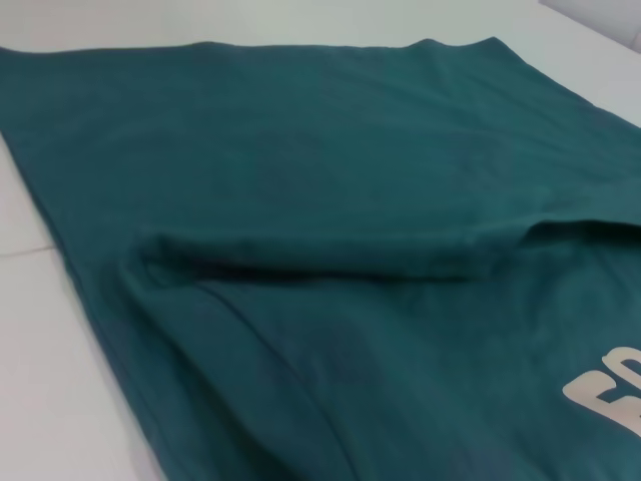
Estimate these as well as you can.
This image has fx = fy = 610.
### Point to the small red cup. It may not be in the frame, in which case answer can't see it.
can't see it

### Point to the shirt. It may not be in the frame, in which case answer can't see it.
(300, 159)

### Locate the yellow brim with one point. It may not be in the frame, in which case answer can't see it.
can't see it

